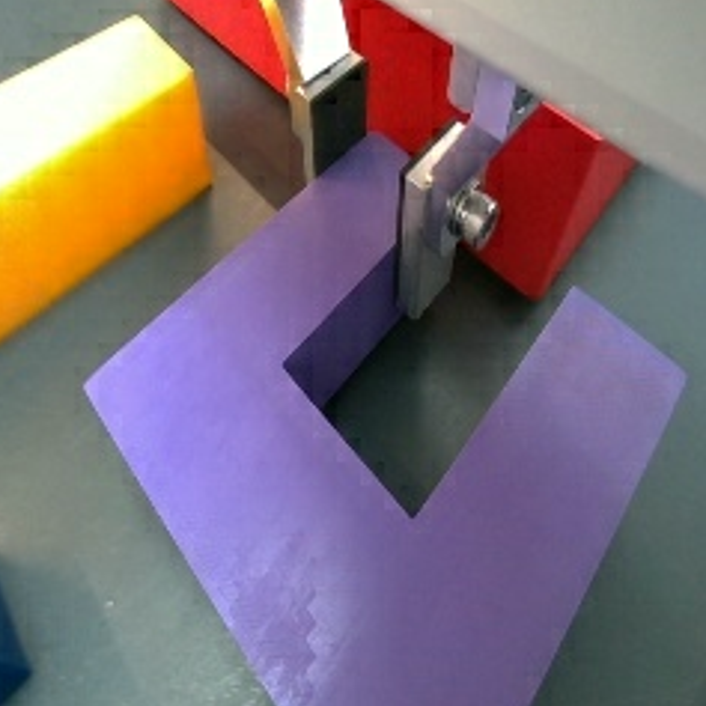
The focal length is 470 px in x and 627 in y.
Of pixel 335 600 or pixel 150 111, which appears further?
pixel 150 111

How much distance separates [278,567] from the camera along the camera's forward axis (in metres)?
0.100

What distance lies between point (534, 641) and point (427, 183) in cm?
8.3

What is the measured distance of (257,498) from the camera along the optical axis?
0.106m

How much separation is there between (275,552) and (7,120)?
13.0 cm

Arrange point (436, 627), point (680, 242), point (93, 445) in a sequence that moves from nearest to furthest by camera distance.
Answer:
point (436, 627) < point (93, 445) < point (680, 242)

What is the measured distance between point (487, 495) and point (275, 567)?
4.9 centimetres

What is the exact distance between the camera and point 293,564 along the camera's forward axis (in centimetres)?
10.0

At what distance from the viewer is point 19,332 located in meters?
0.152

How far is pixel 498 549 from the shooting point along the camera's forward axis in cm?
10.2

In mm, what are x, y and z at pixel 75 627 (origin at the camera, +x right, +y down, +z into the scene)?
(-69, 51, 115)

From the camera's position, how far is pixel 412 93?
0.151m

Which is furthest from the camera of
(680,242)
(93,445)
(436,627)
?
(680,242)

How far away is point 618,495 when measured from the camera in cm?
10.7

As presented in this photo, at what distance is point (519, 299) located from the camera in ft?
0.533

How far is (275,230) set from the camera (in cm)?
14.3

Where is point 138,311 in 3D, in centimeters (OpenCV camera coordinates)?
(-7.3, -1.1, 15.6)

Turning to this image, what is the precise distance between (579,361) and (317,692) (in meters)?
0.088

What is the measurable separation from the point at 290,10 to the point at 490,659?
132mm

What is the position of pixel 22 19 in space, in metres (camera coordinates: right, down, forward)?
(-0.169, -0.128, 0.233)

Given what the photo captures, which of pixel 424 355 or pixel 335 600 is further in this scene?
pixel 424 355

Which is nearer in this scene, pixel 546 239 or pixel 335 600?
pixel 335 600

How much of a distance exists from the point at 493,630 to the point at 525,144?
0.314ft
